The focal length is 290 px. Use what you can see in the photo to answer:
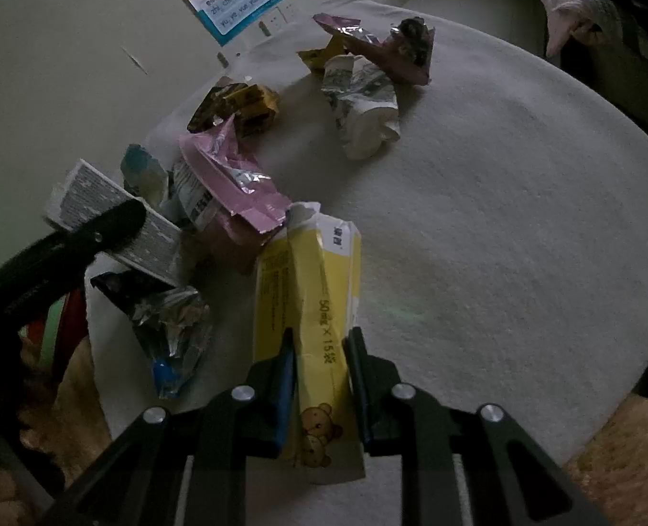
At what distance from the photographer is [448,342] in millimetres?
135

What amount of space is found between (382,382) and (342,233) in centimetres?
6.7

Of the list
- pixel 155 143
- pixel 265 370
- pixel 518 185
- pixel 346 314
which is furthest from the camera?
pixel 155 143

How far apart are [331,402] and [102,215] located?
14.2 cm

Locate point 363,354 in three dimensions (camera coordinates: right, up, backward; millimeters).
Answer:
(14, -32, -98)

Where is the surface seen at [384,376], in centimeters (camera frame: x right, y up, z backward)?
(1.9, -3.6, -8.7)

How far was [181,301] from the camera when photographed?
168 millimetres

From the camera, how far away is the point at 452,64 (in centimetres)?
20.0

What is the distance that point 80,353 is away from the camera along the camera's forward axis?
9.57 inches

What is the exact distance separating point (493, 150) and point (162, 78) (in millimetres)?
669

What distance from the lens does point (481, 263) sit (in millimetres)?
142

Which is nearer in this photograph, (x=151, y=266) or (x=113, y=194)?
(x=113, y=194)

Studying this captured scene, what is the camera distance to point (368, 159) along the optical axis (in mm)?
192

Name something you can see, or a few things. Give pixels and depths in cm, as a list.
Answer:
- brown-yellow wrapper [239, 106]: 22.6 cm
- flattened yellow box [306, 273]: 11.2 cm
- white tablecloth [516, 202]: 14.5 cm
- pink wrapper [234, 183]: 17.0 cm

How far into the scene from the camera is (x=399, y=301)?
0.499 feet

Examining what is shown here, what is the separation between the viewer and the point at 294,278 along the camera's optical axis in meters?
0.12

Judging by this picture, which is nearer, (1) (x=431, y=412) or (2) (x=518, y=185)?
(1) (x=431, y=412)

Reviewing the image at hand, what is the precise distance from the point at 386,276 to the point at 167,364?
14.9 cm
